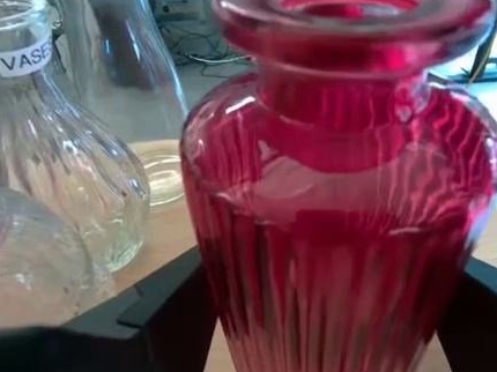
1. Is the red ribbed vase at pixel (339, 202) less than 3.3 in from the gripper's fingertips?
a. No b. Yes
b.
